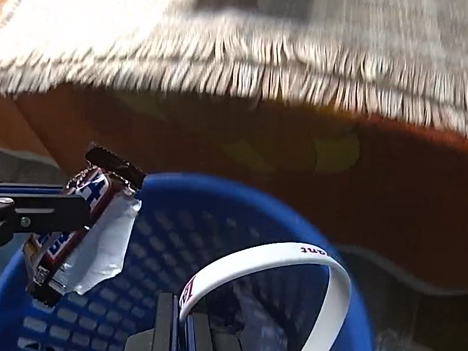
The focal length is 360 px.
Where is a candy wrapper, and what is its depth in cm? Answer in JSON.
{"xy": [85, 236], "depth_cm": 17.4}
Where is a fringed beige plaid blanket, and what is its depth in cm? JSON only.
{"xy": [424, 14], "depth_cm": 17.2}
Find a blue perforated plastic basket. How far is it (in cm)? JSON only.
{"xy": [166, 231], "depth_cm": 27.7}
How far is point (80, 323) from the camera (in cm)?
30.2
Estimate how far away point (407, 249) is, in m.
0.237
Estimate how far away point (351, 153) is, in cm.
18.2
